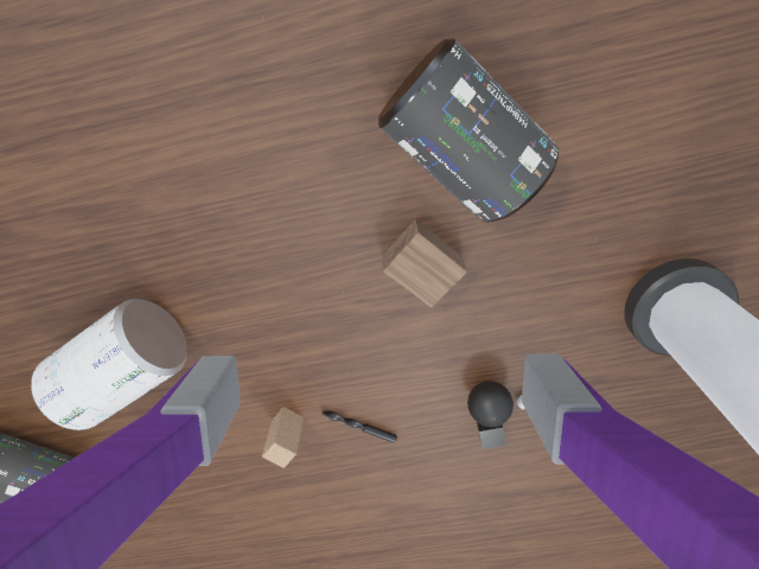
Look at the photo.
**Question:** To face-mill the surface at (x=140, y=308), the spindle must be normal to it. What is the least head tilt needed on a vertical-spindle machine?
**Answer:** 90 degrees

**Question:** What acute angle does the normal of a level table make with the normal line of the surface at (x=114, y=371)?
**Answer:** 3 degrees

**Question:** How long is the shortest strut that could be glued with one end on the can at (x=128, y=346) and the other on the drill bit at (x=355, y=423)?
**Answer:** 0.14 m

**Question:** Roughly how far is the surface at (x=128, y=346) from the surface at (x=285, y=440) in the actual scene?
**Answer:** 0.17 m

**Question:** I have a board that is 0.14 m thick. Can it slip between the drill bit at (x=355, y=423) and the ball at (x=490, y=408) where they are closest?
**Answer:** no

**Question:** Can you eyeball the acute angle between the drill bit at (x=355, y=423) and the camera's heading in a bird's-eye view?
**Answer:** 65 degrees

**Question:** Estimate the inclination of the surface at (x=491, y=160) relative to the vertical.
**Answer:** 90 degrees

